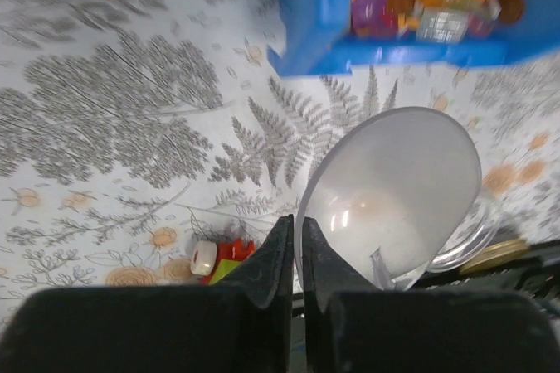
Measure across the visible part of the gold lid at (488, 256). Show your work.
True size: about 7.6 cm
Edge pixels: (461, 266), (527, 244)
Apparent size = sqrt((527 - 461)^2 + (266 - 244)^2) = 70 px
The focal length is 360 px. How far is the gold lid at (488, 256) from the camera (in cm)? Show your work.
Distance = focal length * true size / apparent size = 360 * 7.6 / 70 = 39.1 cm
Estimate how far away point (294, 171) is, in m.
0.286
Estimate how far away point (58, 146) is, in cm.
22.5
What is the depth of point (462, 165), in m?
0.161
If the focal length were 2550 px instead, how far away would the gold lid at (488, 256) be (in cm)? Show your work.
Distance = focal length * true size / apparent size = 2550 * 7.6 / 70 = 276.9 cm
